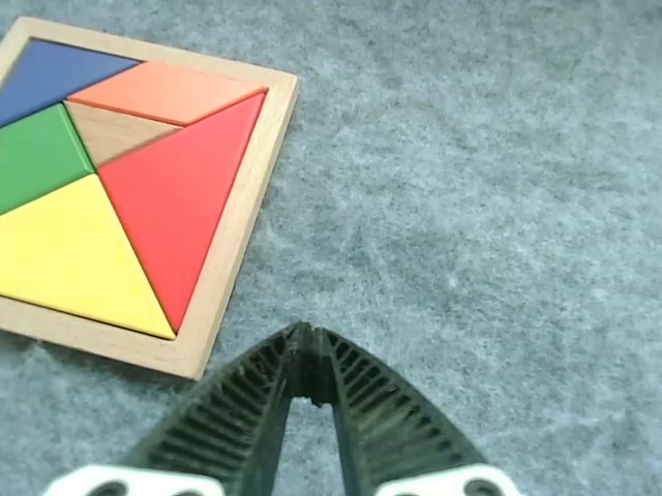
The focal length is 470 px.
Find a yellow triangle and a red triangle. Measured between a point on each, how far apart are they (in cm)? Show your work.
Yellow triangle: at (73, 259), depth ≈ 15.3 cm
Red triangle: at (170, 197), depth ≈ 16.3 cm
Offset in the image plane ≈ 3.5 cm
Depth offset = 16.3 − 15.3 = 1.0 cm
Straight-line distance = √(offset in the image plane² + depth offset²) = √(3.5² + 1.0²) = 3.6 cm
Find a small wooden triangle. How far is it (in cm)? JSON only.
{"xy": [108, 133], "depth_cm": 17.0}
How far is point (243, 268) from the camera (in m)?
0.17
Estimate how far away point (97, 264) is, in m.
0.15
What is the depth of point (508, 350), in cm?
15.6
